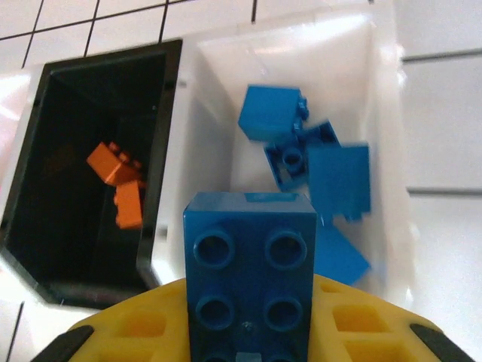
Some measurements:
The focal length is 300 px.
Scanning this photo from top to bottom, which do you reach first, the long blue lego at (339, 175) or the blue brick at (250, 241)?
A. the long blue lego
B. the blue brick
A
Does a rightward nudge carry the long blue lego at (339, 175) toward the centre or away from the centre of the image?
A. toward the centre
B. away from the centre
B
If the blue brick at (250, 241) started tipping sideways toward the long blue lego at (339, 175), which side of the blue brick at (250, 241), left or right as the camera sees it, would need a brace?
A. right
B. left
A
